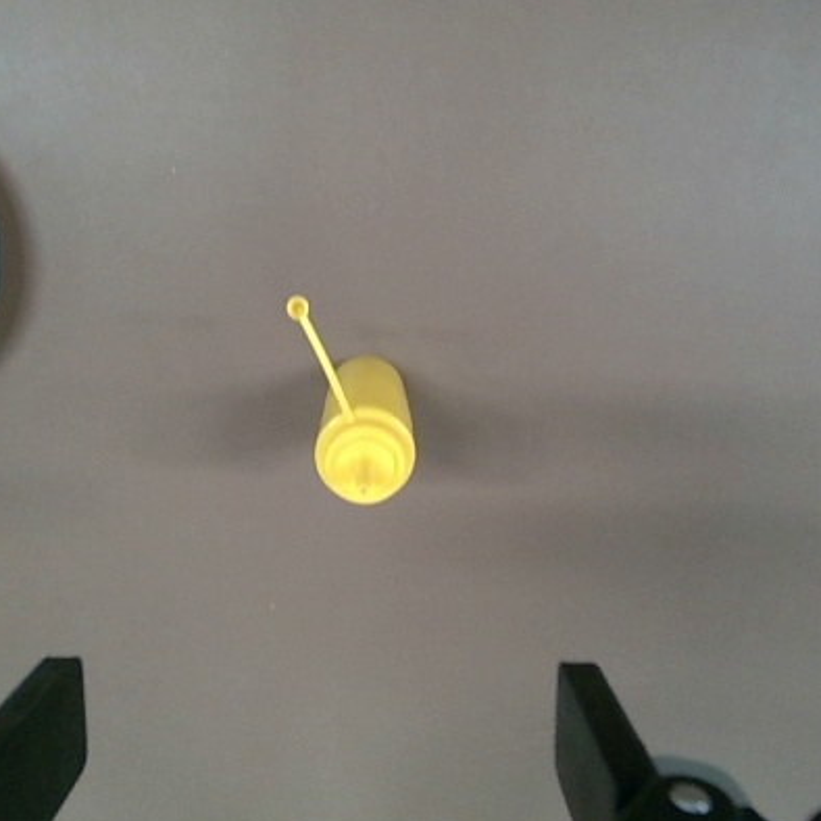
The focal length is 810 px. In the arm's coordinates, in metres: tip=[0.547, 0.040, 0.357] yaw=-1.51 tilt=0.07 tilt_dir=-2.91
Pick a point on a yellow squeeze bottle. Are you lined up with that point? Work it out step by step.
Yellow squeeze bottle: at (365, 436)
Going straight down, the gripper lands at: (346, 430)
Error right in the image ≈ 0.009 m
Error up in the image ≈ -0.003 m
Image right, in the arm's axes = (cos(yaw), sin(yaw)) = (cos(-1.51), sin(-1.51)) = (0.061, -0.998)
Image up, in the arm's axes = (-sin(yaw), cos(yaw)) = (0.998, 0.061)
Move = error right × image right + error up × image up = 0.009 × (0.061, -0.998) + (-0.003) × (0.998, 0.061) = (-0.002, -0.009) m
Goal = tip + move = (0.547, 0.040) + (-0.002, -0.009) = (0.545, 0.031) m
Length of the move = √((-0.002)² + (-0.009)²) = 0.009 m
Lined up (within 0.02 m)? 0.009 < 0.02, so yes
